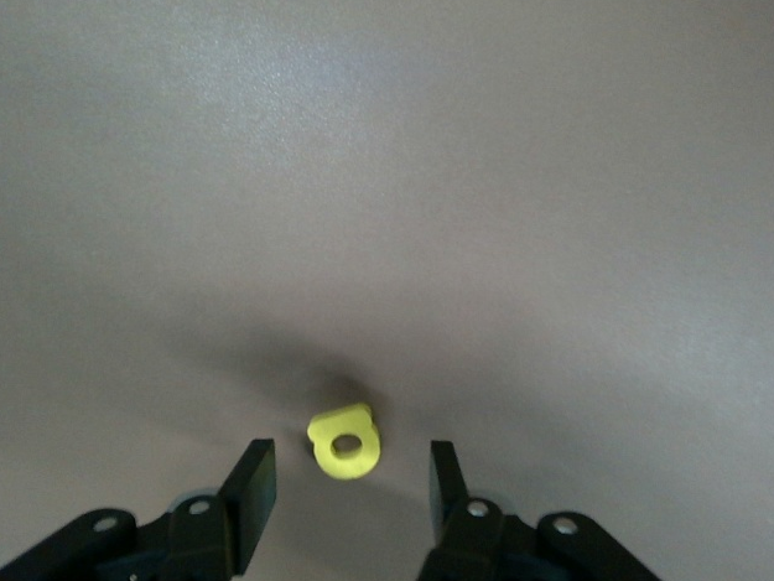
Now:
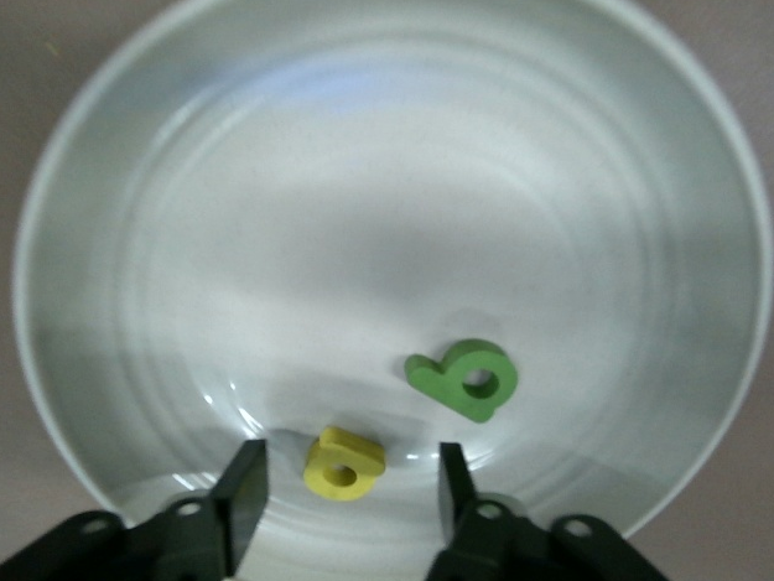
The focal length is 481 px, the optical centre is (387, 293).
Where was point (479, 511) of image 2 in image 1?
on the gripper
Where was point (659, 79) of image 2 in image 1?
out of view
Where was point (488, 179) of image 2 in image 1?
out of view
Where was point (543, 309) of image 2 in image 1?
out of view
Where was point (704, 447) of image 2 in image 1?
out of view
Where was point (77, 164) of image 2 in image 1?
out of view
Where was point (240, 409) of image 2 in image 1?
out of view
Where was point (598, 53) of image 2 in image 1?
out of view
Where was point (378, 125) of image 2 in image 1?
out of view
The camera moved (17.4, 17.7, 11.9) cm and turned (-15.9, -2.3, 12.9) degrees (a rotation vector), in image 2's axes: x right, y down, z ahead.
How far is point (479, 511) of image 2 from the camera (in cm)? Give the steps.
Match in image 1: it moves with the camera, so can't triangulate
Depth by eye ~ 11.3 cm
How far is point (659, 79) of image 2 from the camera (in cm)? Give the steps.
Match in image 1: out of view, so can't triangulate
Depth by eye ~ 10.8 cm
